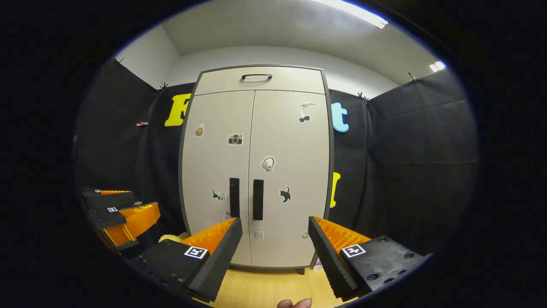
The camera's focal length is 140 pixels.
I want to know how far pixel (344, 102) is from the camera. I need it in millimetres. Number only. 1000
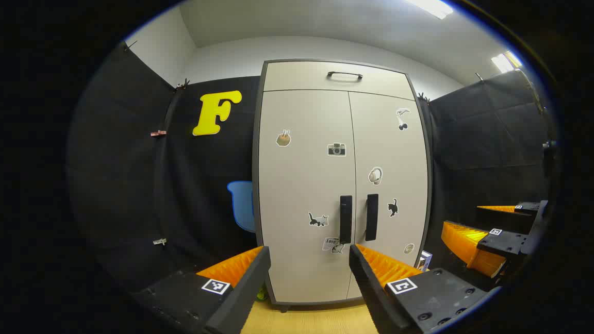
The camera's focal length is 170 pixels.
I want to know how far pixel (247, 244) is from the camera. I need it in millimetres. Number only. 776
